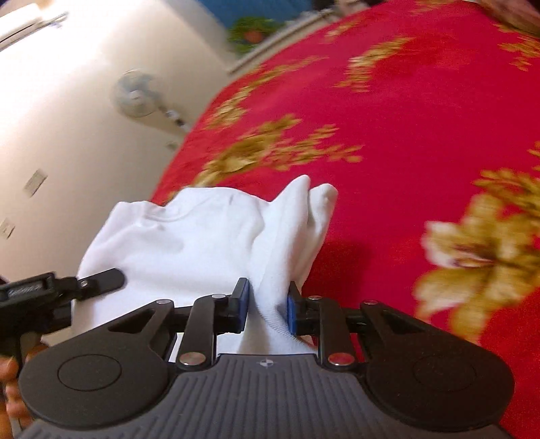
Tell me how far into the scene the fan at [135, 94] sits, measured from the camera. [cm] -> Depth: 159.1 centimetres.
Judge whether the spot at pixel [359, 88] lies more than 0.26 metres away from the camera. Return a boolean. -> true
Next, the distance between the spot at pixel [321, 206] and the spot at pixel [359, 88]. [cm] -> Best guess: 42.3 centimetres.
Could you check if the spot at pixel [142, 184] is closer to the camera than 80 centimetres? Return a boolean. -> false
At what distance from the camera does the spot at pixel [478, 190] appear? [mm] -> Approximately 188 millimetres.
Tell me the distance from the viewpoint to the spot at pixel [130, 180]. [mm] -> About 1695 millimetres.
